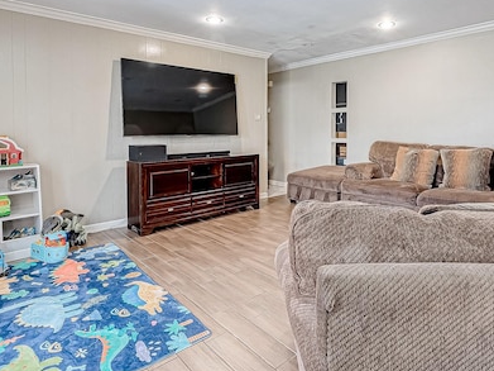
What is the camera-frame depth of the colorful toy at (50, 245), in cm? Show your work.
Edges: (30, 247), (69, 247)
Actual span across the line of sight ≈ 33.8 cm
Span in pixels = 69 - 30 = 39 px
Focal length ≈ 330 px
Depth = focal length · actual span / span in pixels = 330 · 33.8 / 39 = 286.0 cm
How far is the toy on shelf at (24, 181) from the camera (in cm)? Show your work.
Edges: (8, 183), (36, 178)
Actual span across the line of sight ≈ 27.4 cm
Span in pixels = √((36 - 8)² + (183 - 178)²) = 28 px
Depth = focal length · actual span / span in pixels = 330 · 27.4 / 28 = 322.9 cm
